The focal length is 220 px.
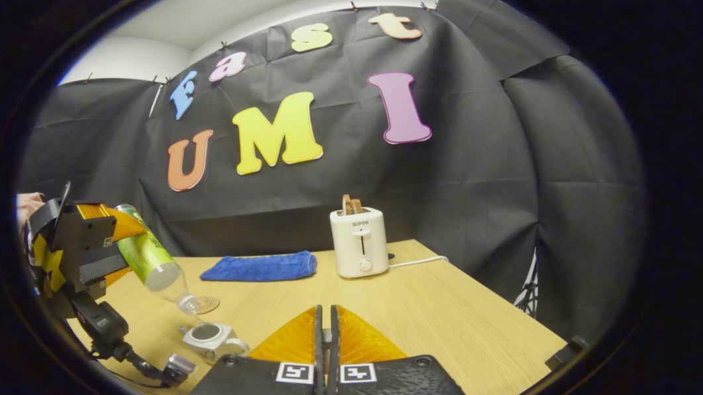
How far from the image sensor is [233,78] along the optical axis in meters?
0.779

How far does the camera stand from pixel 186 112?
2.630ft

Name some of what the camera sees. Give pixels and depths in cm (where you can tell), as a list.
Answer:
- wooden table [433, 315]: 25.9 cm
- white toaster [359, 241]: 45.7 cm
- folded blue cloth [259, 266]: 53.7 cm
- bottle [154, 261]
- teapot [209, 336]

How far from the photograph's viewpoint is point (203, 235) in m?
0.725

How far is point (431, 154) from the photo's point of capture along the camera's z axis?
0.647 meters

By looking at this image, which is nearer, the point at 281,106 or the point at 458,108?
the point at 458,108

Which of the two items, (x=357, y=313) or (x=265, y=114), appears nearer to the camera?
(x=357, y=313)

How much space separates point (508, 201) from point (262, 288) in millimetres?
786

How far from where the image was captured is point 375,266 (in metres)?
0.459

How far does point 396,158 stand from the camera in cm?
66.6

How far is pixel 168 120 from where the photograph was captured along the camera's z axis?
0.809 metres

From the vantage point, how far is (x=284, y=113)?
0.730m

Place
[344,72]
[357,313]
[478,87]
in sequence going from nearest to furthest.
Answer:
[357,313], [478,87], [344,72]

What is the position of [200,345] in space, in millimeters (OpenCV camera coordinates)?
(-158, 177, 123)

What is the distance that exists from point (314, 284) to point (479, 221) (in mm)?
563

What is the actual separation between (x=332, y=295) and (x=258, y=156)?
2.066 ft

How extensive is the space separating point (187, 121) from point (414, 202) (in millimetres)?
1185

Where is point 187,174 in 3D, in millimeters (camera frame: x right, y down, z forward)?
(-761, -143, 761)
